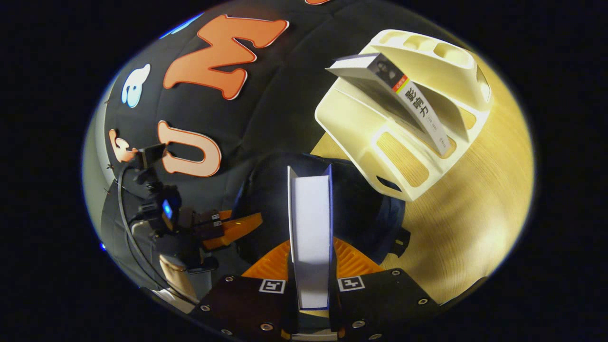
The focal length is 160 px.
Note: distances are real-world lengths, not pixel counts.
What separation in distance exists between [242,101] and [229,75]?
113 millimetres

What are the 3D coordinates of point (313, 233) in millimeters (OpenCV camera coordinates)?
(7, 53, 112)

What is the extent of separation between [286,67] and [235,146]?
1.192 ft

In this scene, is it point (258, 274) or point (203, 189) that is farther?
point (203, 189)

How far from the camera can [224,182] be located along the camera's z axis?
61.4 cm

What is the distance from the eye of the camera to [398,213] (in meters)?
0.256

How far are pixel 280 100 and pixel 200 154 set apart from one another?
1.232 ft

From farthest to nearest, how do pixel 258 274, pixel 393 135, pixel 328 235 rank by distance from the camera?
pixel 393 135, pixel 328 235, pixel 258 274

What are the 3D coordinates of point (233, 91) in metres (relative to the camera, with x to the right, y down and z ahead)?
(-0.216, -0.285, 0.355)

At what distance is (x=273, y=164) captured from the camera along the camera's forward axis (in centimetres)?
24.8

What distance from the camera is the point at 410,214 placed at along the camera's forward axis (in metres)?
0.265

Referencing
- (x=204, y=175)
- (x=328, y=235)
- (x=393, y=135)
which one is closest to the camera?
(x=328, y=235)

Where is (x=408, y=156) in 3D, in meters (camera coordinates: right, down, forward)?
(0.234, -0.048, 0.283)

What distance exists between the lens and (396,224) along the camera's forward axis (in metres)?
0.253

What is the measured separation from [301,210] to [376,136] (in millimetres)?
344

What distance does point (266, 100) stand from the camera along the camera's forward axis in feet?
1.376

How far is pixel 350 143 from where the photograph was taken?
297 millimetres

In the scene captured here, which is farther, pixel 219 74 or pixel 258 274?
pixel 219 74

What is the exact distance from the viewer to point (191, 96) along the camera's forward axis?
30.6cm

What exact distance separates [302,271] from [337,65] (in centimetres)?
29.5

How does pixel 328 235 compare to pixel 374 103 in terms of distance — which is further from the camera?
pixel 374 103

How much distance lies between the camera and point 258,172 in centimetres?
23.1

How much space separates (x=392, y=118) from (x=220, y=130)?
53.1 cm
